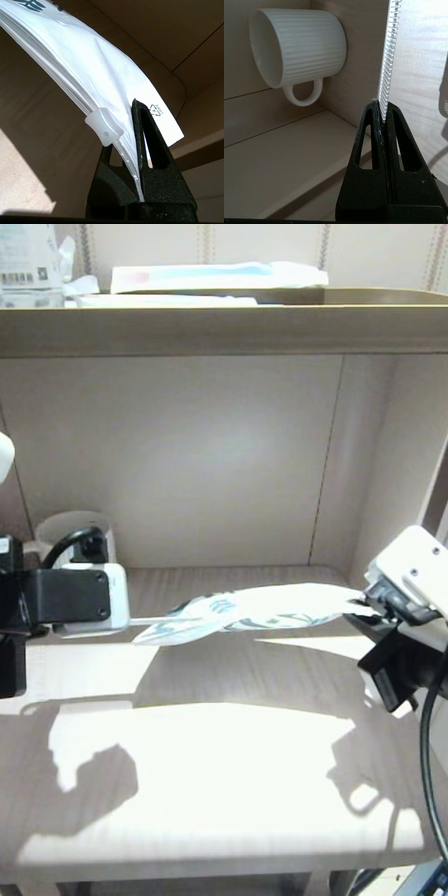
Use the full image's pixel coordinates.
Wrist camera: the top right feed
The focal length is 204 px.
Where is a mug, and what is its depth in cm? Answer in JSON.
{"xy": [298, 46], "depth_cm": 22.7}
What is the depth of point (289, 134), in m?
0.29
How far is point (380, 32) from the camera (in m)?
0.23
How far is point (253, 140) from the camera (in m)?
0.27
